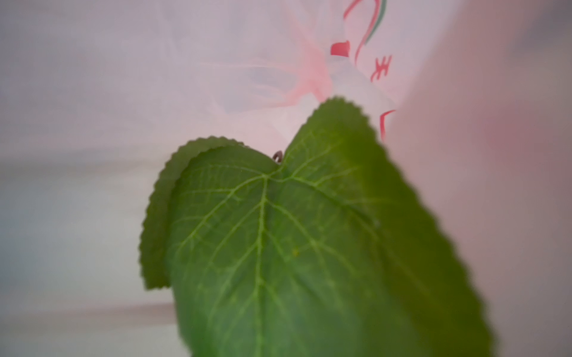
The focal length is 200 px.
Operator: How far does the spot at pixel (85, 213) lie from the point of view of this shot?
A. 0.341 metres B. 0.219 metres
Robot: A. 0.341 metres
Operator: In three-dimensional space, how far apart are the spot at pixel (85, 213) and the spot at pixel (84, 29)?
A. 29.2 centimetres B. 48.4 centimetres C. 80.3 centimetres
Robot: A. 29.2 centimetres
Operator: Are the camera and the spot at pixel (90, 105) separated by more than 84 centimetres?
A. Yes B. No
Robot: B. No
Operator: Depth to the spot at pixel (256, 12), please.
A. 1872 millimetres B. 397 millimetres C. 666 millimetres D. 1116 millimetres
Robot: B. 397 millimetres
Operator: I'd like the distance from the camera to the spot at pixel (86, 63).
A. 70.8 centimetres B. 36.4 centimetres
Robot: B. 36.4 centimetres
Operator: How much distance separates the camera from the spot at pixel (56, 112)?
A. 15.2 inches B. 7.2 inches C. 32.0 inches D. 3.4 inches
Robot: A. 15.2 inches
